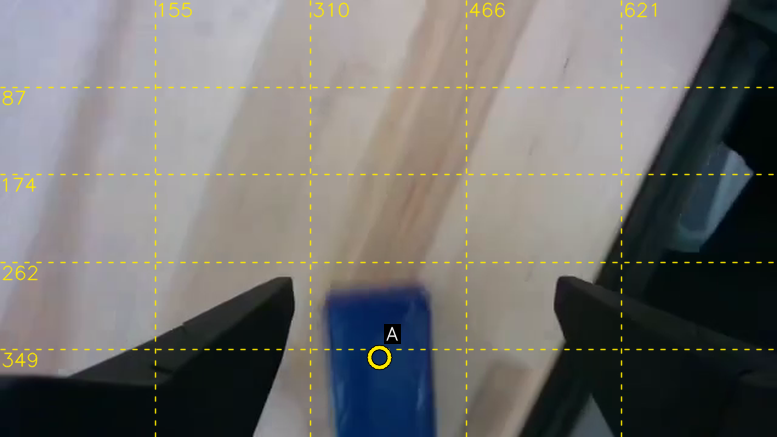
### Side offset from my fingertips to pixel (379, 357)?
Seen from the wrist camera, pixel (379, 357) is offset from the fingertips by 14 millimeters to the left.

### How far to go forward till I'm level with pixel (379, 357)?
The fingertips would draw level with pixel (379, 357) after a forward move of 9 millimeters.

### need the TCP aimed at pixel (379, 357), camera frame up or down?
In image space, the end effector points at pixel (379, 357) after moving down.

